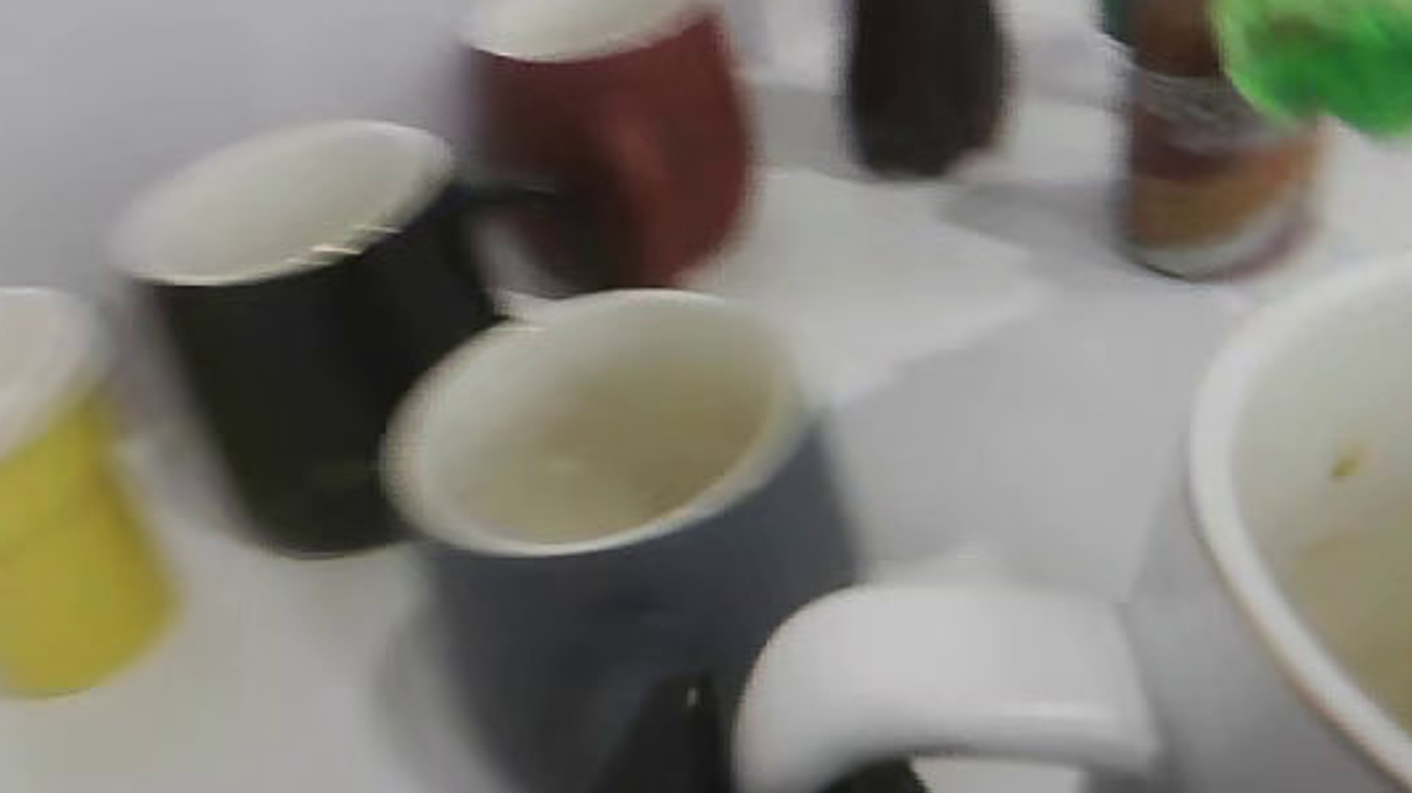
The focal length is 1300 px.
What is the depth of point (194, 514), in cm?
37.8
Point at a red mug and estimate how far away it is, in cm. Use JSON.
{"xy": [604, 67], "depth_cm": 38.0}
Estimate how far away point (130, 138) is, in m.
0.39
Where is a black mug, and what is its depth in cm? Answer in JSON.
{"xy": [305, 263], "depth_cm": 30.7}
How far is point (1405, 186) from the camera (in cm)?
39.5
